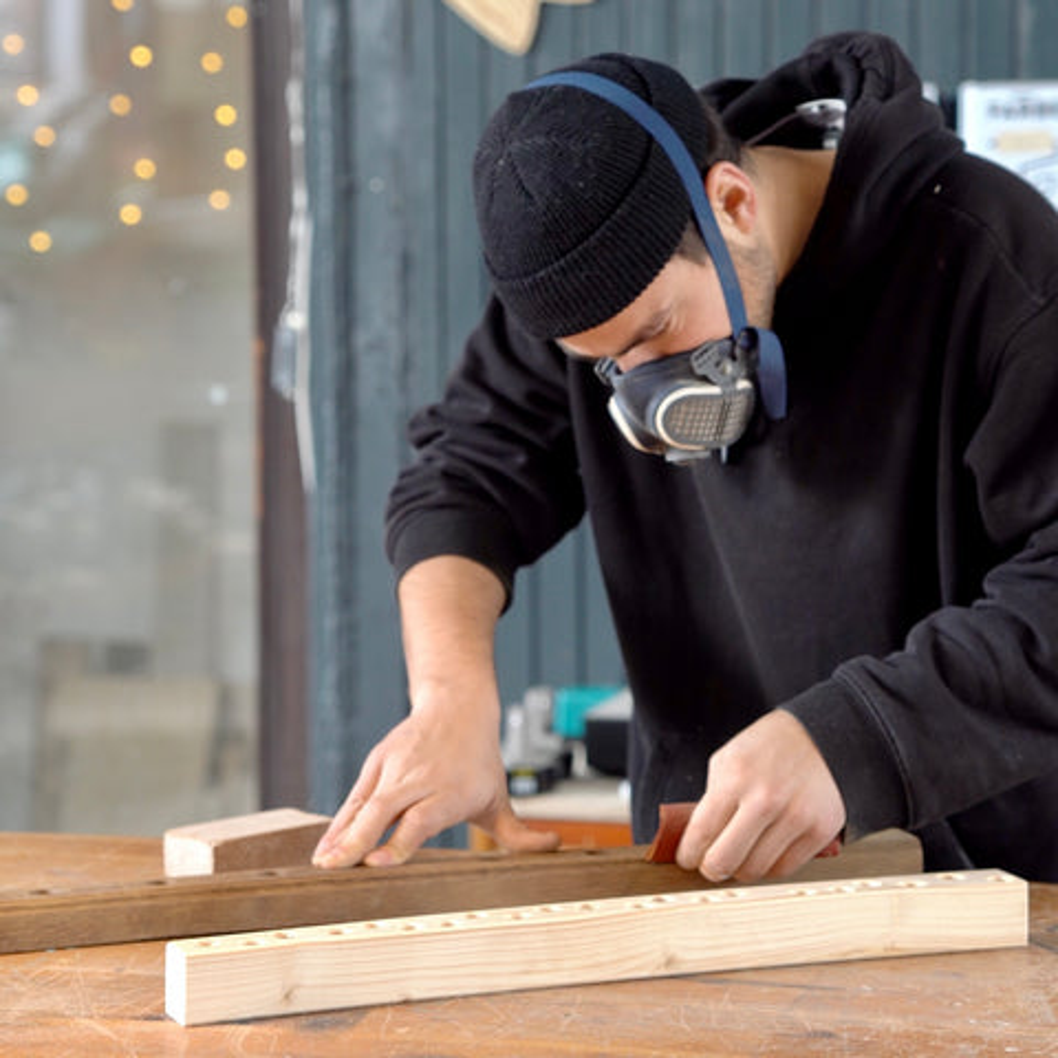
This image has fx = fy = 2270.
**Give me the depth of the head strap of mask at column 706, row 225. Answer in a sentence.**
From the lens, the head strap of mask at column 706, row 225 is about 62.0 in away.

